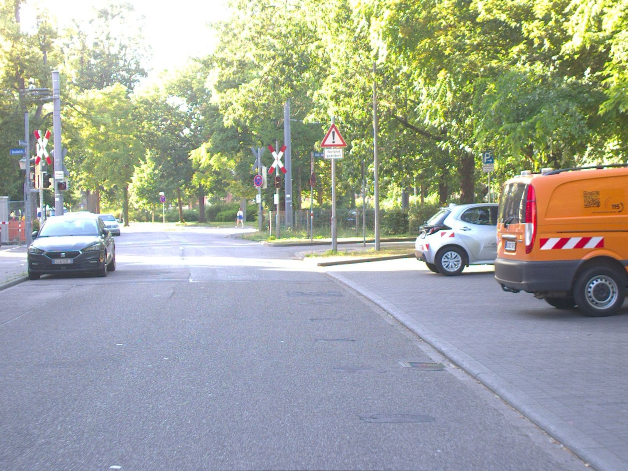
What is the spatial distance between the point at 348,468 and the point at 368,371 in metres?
4.97

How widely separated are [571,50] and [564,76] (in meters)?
2.06

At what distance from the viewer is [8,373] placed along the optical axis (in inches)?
517

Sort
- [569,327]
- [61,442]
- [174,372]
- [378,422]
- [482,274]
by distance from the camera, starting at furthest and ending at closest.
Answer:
[482,274]
[569,327]
[174,372]
[378,422]
[61,442]

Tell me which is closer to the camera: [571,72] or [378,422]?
[378,422]

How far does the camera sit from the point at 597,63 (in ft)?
92.6

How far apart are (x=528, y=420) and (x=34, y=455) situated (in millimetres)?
3699

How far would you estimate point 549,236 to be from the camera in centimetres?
1737

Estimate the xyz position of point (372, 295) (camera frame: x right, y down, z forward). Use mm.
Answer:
(1045, 1068, 24119)

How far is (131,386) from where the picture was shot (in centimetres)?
1184

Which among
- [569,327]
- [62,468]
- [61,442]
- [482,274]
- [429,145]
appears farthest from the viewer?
[429,145]

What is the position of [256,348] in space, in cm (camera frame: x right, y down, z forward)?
(-65, 126, 1504)

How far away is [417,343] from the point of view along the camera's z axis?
15727 mm

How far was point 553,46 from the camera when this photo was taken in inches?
1132

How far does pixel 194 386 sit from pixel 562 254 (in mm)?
7043

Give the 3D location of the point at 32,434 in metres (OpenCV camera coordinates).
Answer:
(-1.96, 1.37, 9.36)

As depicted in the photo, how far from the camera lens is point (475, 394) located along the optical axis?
1147cm

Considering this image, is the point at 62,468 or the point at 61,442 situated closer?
the point at 62,468

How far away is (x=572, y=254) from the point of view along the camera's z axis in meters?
17.4

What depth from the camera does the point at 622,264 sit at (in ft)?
58.1

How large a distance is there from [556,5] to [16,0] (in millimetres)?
56044

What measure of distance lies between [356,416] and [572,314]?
8.22 metres

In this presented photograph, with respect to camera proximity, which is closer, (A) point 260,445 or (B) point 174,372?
(A) point 260,445
